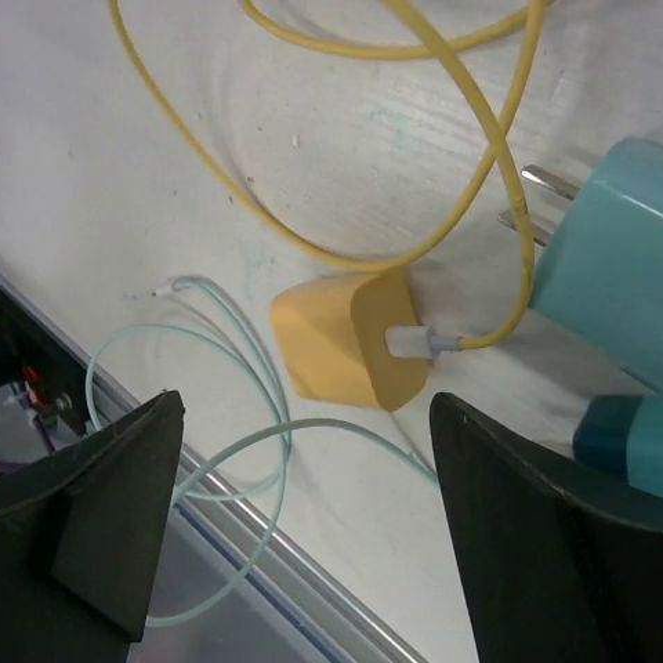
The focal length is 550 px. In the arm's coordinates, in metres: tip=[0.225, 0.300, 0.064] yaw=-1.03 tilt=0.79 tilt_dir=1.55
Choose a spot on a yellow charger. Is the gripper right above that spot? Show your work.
Yellow charger: at (348, 339)
Going straight down, the gripper lands at: (358, 370)
Error right in the picture: about -0.005 m
Error up in the picture: about 0.010 m
Picture right, in the arm's axes = (cos(yaw), sin(yaw)) = (cos(-1.03), sin(-1.03)) = (0.515, -0.857)
Picture up, in the arm's axes = (-sin(yaw), cos(yaw)) = (0.857, 0.515)
Move = error right * picture right + error up * picture up = -0.005 * (0.515, -0.857) + 0.010 * (0.857, 0.515) = (0.006, 0.009) m
Target = tip + move = (0.225, 0.300) + (0.006, 0.009) = (0.231, 0.309) m
Length of the move = sqrt(0.006^2 + 0.009^2) = 0.011 m
Lined up (within 0.02 m)? 0.011 < 0.02, so yes
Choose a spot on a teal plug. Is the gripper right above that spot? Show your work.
Teal plug: at (645, 261)
Going straight down, the gripper lands at: (358, 370)
Error right in the picture: about 0.066 m
Error up in the picture: about 0.049 m
Picture right, in the arm's axes = (cos(yaw), sin(yaw)) = (cos(-1.03), sin(-1.03)) = (0.515, -0.857)
Picture up, in the arm's axes = (-sin(yaw), cos(yaw)) = (0.857, 0.515)
Move = error right * picture right + error up * picture up = 0.066 * (0.515, -0.857) + 0.049 * (0.857, 0.515) = (0.076, -0.031) m
Target = tip + move = (0.225, 0.300) + (0.076, -0.031) = (0.301, 0.269) m
Length of the move = sqrt(0.076^2 + (-0.031)^2) = 0.082 m
Lined up (within 0.02 m)? 0.082 >= 0.02, so no
